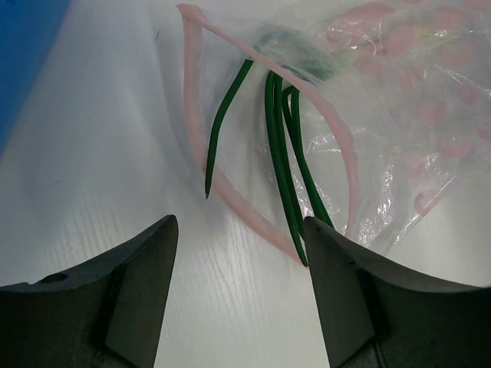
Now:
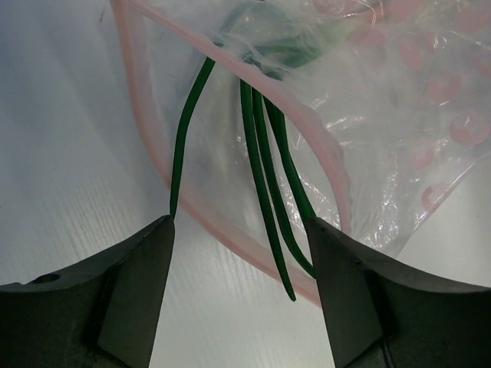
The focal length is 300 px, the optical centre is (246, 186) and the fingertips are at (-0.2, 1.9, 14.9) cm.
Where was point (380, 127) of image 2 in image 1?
[380, 138]
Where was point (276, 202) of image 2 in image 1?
[292, 193]
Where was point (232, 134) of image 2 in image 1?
[255, 136]
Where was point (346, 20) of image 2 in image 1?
[353, 50]
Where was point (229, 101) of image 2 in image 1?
[254, 109]
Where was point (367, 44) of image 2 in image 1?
[370, 70]
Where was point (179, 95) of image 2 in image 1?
[216, 99]
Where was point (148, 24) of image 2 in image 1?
[204, 39]
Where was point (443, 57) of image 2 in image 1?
[431, 85]
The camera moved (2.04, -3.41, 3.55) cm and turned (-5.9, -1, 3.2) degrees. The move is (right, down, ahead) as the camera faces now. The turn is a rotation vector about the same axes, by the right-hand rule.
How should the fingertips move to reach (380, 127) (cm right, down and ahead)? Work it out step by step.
In image 1: (380, 138)
Lens distortion: small
With the camera's turn undone = (380, 138) rotated by (5.9, 1, -3.2) degrees = (386, 97)
Disparity in y = 97 - 127 = -30 px
Pixels from centre = 97 - 186 = -89 px
Depth = (focal length * move down - pixels from centre * move ahead) / disparity = (300 * (-3.41) - (-89) * 3.55) / (-30) = (-1023 - (-315.95)) / (-30) = -707.05 / (-30) = 23.6 cm
Right of the camera = (x - centre x) * depth / focal length = (380 - 246) * 23.6 / 300 = 10.5 cm
Down from the camera = (y - centre y) * depth / focal length = (127 - 186) * 23.6 / 300 = -4.6 cm
From the fingertips = (right, down, depth) - fingertips = (10.5, -4.6, 23.6) - (-0.2, 1.9, 14.9) = (10.7, -6.5, 8.7) cm
Would closing now pinch that exact spot? no
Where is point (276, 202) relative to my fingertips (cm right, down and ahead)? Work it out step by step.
In image 1: (292, 193)
Lens distortion: small
With the camera's turn undone = (292, 193) rotated by (5.9, 1, -3.2) degrees = (297, 159)
Disparity in y = 159 - 202 = -43 px
Pixels from centre = 159 - 186 = -27 px
Depth = (focal length * move down - pixels from centre * move ahead) / disparity = (300 * (-3.41) - (-27) * 3.55) / (-43) = (-1023 - (-95.85)) / (-43) = -927.15 / (-43) = 21.6 cm
Right of the camera = (x - centre x) * depth / focal length = (276 - 246) * 21.6 / 300 = 2.2 cm
Down from the camera = (y - centre y) * depth / focal length = (202 - 186) * 21.6 / 300 = 1.2 cm
From the fingertips = (right, down, depth) - fingertips = (2.2, 1.2, 21.6) - (-0.2, 1.9, 14.9) = (2.4, -0.7, 6.7) cm
Would closing now pinch that exact spot? no
